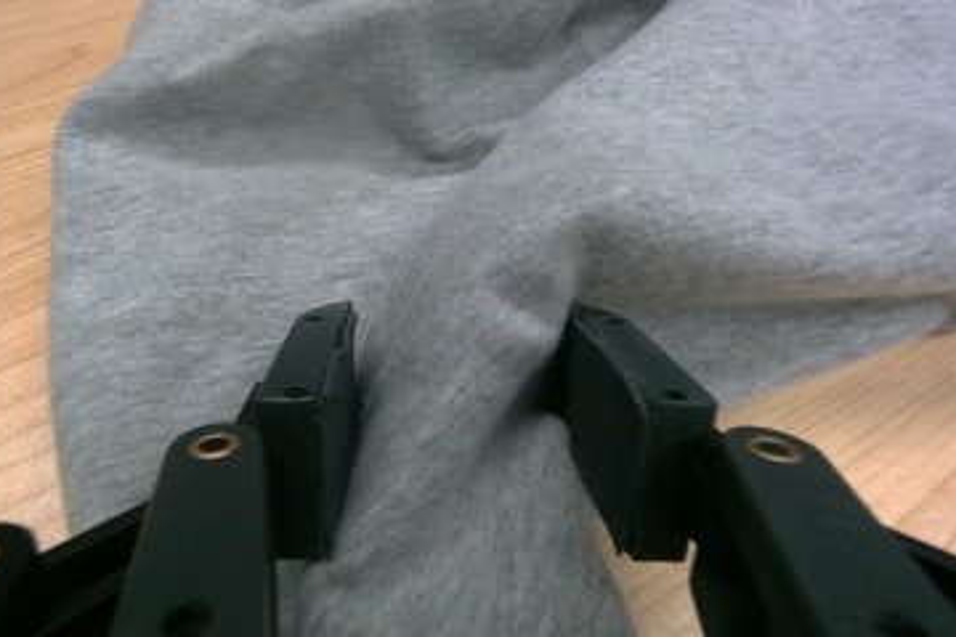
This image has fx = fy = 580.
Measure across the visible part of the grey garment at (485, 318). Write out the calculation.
Physical size ≈ 17.4 cm
Opposite edges: (51, 318), (949, 318)
Size in the image = 949 - 51 = 898 px
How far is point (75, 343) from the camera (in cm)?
9.8
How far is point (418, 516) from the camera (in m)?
0.08
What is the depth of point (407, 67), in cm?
14.0
